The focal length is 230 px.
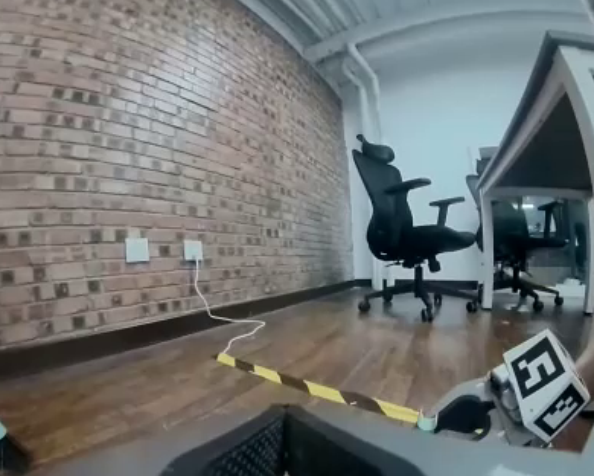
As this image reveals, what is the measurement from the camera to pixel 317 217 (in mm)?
1998

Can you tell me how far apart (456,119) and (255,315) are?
2.665 meters

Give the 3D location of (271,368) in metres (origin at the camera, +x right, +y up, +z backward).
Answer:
(-0.068, -0.357, -0.561)

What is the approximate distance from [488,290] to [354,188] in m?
1.852

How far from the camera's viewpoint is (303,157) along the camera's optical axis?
75.42 inches

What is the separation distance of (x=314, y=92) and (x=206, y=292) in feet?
7.303

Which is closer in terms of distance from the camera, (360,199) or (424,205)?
(424,205)

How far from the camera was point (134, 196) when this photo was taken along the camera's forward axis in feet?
2.625

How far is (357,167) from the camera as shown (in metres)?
1.448

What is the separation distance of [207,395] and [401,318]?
38.69 inches

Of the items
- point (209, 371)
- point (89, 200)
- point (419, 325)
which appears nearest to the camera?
point (209, 371)

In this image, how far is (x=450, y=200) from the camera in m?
1.403

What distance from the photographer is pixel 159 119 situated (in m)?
0.919

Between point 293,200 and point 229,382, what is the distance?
1.399m

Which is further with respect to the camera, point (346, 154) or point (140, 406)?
point (346, 154)

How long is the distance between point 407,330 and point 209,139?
4.296 ft

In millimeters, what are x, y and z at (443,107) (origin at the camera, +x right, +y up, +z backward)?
(1522, 1433, -2160)

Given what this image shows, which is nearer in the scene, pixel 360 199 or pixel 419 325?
pixel 419 325

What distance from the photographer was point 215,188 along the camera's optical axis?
1.145 m

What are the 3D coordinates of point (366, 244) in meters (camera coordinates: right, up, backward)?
(0.788, -0.063, -2.596)

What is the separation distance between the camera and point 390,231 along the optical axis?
1.297m

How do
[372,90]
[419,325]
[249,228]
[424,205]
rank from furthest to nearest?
1. [372,90]
2. [424,205]
3. [249,228]
4. [419,325]

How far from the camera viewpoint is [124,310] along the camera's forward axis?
690 mm
